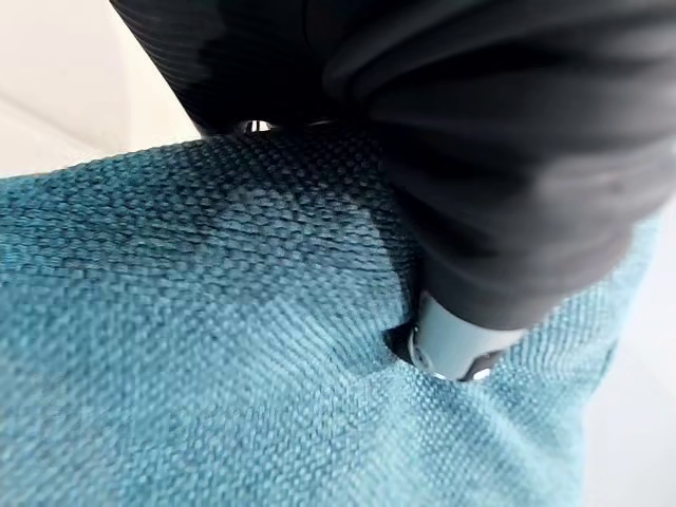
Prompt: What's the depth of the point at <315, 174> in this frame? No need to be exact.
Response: Approximately 3 inches.

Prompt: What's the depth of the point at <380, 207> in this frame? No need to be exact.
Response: Approximately 3 inches.

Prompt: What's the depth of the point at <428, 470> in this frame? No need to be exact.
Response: Approximately 4 inches.

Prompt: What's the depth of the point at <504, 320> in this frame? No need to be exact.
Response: Approximately 3 inches.

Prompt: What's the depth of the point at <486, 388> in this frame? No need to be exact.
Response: Approximately 4 inches.

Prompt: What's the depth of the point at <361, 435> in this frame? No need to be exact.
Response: Approximately 4 inches.

